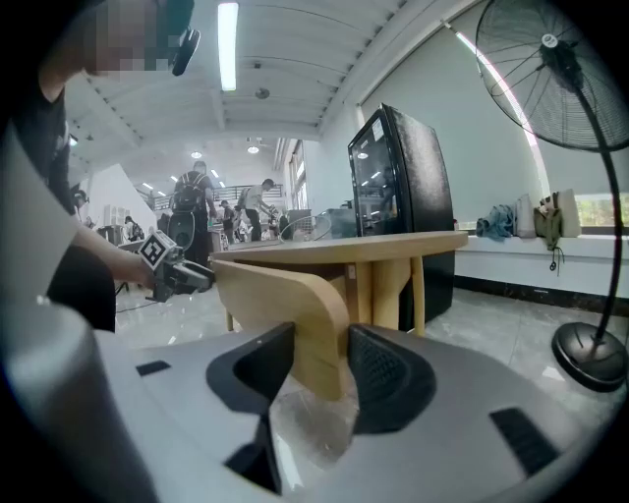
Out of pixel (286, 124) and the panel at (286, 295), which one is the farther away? pixel (286, 124)
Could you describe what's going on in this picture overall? A gripper in the foreground is holding the curved wooden back of what looks like a chair, next to a light wooden table in a large indoor room. A person on the left is near another gripper with a black-and-white marker on it. Several other people are in the background, and a tall black cabinet-like unit stands behind the table.
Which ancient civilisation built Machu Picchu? The Inca
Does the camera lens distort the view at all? Yes, it's a wide fisheye-style view with curved lines and dark corners.
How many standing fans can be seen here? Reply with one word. One
